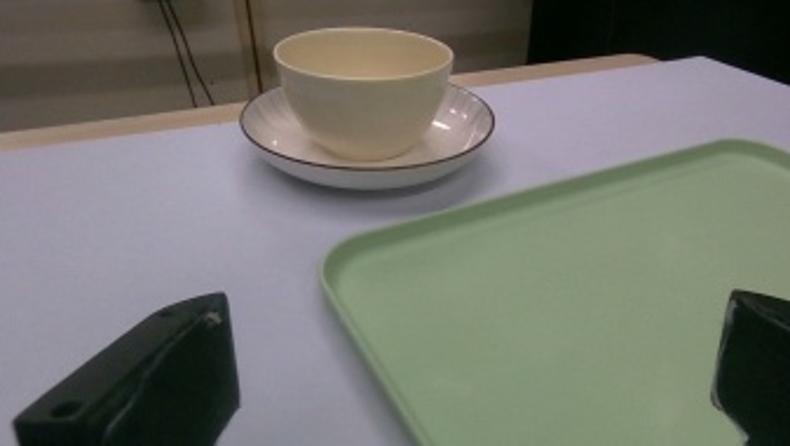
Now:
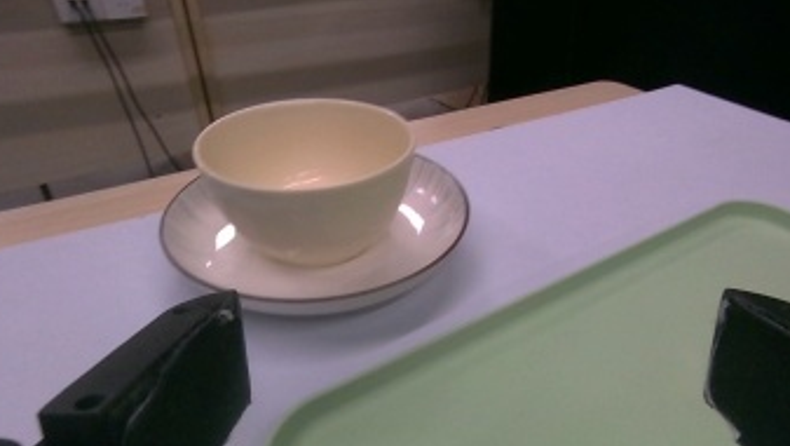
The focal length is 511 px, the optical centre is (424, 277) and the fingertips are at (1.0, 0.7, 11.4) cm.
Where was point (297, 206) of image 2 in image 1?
[354, 94]
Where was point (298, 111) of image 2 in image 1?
[357, 35]
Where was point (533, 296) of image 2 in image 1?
[542, 186]
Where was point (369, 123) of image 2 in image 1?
[414, 46]
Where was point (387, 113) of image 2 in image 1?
[430, 41]
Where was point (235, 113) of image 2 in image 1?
[308, 32]
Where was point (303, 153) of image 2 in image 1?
[359, 62]
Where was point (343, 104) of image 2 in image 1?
[393, 33]
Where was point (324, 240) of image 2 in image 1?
[372, 132]
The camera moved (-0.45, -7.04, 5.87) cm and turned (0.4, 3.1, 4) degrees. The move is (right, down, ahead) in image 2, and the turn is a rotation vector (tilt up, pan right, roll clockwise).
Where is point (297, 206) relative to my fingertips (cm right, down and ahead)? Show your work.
In image 1: (354, 94)
Lens distortion: small
Without the rotation = (354, 94) rotated by (-0.4, -3.1, -4) degrees = (313, 103)
Parallax in y = 103 - 206 = -103 px
Pixels from centre = 103 - 277 = -174 px
Depth = (focal length * move down - pixels from centre * move ahead) / parallax = (511 * (-7.04) - (-174) * 5.87) / (-103) = (-3597.44 - (-1021.38)) / (-103) = -2576.06 / (-103) = 25.0 cm
Right of the camera = (x - centre x) * depth / focal length = (297 - 424) * 25.0 / 511 = -6.2 cm
Down from the camera = (y - centre y) * depth / focal length = (206 - 277) * 25.0 / 511 = -3.5 cm
From the fingertips = (right, down, depth) - fingertips = (-6.2, -3.5, 25.0) - (1.0, 0.7, 11.4) = (-7.2, -4.2, 13.6) cm
Between the fingers? no
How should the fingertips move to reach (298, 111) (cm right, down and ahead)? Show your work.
In image 1: (357, 35)
Lens distortion: small
Without the rotation = (357, 35) rotated by (-0.4, -3.1, -4) degrees = (312, 43)
Parallax in y = 43 - 111 = -68 px
Pixels from centre = 43 - 277 = -234 px
Depth = (focal length * move down - pixels from centre * move ahead) / parallax = (511 * (-7.04) - (-234) * 5.87) / (-68) = (-3597.44 - (-1373.58)) / (-68) = -2223.86 / (-68) = 32.7 cm
Right of the camera = (x - centre x) * depth / focal length = (298 - 424) * 32.7 / 511 = -8.1 cm
Down from the camera = (y - centre y) * depth / focal length = (111 - 277) * 32.7 / 511 = -10.6 cm
From the fingertips = (right, down, depth) - fingertips = (-8.1, -10.6, 32.7) - (1.0, 0.7, 11.4) = (-9.1, -11.3, 21.3) cm
Between the fingers? no
